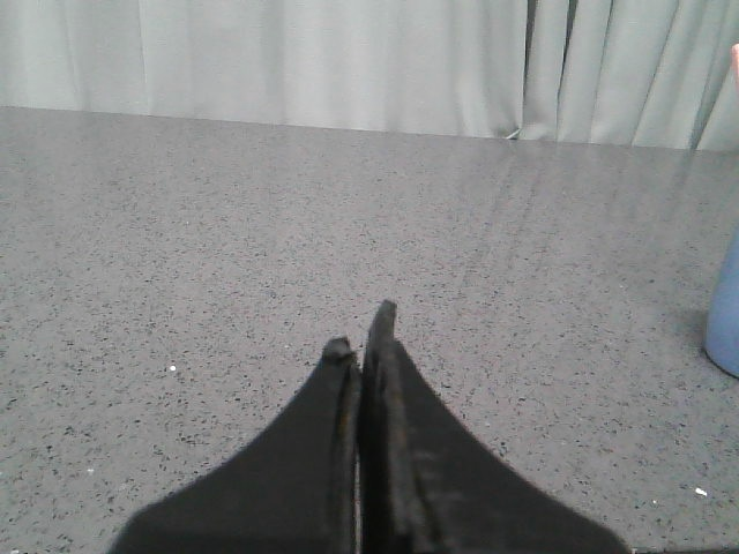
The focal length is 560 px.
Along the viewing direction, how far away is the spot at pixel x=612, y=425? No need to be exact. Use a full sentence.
The image puts the spot at pixel x=612, y=425 at a depth of 34cm.
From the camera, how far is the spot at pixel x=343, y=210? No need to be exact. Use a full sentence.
From the viewpoint of this photo, the spot at pixel x=343, y=210 is 57cm away.
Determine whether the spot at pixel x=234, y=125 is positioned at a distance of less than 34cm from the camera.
no
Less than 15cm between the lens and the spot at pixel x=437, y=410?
yes
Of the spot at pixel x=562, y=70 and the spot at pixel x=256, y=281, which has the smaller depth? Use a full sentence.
Comparing the spot at pixel x=562, y=70 and the spot at pixel x=256, y=281, the smaller distance from the camera belongs to the spot at pixel x=256, y=281.
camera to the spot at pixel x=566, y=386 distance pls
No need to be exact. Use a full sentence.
The camera sees the spot at pixel x=566, y=386 at a depth of 37cm.
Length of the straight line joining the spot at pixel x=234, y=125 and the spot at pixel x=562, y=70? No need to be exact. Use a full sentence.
The Euclidean distance from the spot at pixel x=234, y=125 to the spot at pixel x=562, y=70 measures 46cm.
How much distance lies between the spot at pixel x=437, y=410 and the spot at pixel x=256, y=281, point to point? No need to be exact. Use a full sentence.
The spot at pixel x=437, y=410 and the spot at pixel x=256, y=281 sit about 37cm from each other.
